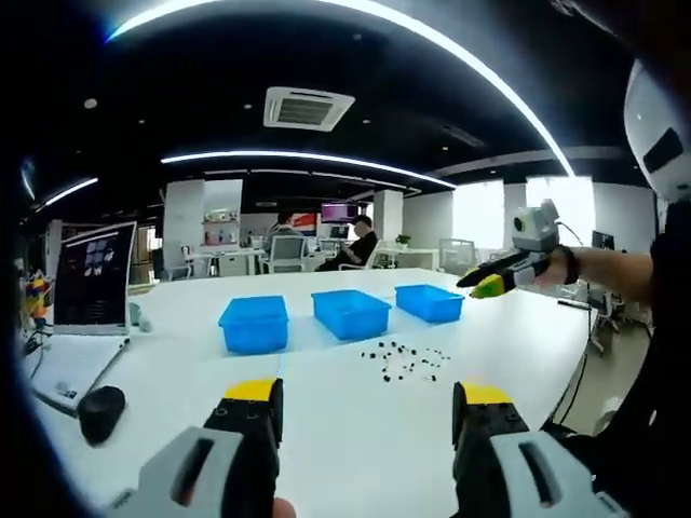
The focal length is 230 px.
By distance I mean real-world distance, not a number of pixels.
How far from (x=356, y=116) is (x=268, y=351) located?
116.69 inches

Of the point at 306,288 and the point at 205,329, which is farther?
the point at 306,288

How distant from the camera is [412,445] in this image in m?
0.170

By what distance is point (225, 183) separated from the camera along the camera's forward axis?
11.072 feet

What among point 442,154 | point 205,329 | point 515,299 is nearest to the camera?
point 205,329

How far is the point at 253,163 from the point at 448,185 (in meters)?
4.168

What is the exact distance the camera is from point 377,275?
3.732 ft

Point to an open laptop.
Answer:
(91, 280)

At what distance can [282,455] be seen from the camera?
14.9cm

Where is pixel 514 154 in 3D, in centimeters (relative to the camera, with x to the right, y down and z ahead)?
(256.8, -209.4, 276.1)

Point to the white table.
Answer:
(357, 431)

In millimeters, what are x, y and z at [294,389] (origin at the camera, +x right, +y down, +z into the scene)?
(-85, 139, 255)

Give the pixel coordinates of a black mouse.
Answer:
(99, 412)

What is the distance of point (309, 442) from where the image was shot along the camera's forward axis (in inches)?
6.70

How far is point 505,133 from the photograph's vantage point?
2.232 meters

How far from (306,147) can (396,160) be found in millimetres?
1687

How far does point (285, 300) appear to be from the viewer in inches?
25.94

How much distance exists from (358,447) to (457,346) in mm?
276

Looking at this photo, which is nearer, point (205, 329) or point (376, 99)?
point (205, 329)

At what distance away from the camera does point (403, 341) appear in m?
0.407
